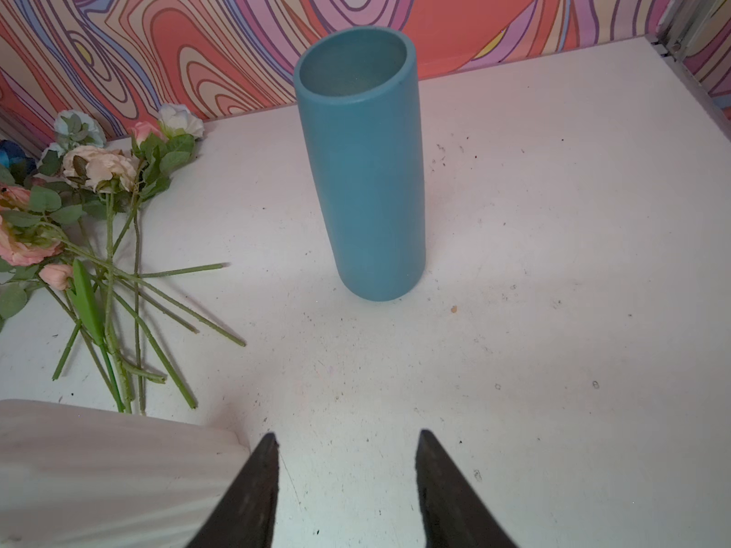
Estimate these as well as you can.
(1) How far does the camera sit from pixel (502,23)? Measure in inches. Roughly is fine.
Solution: 19in
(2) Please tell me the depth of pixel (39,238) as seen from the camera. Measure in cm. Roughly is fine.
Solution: 40cm
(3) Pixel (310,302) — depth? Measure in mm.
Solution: 358mm
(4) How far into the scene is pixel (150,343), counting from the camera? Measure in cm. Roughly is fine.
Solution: 35cm
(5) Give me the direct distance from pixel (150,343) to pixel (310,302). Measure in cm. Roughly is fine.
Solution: 20cm
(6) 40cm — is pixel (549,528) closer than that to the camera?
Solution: yes
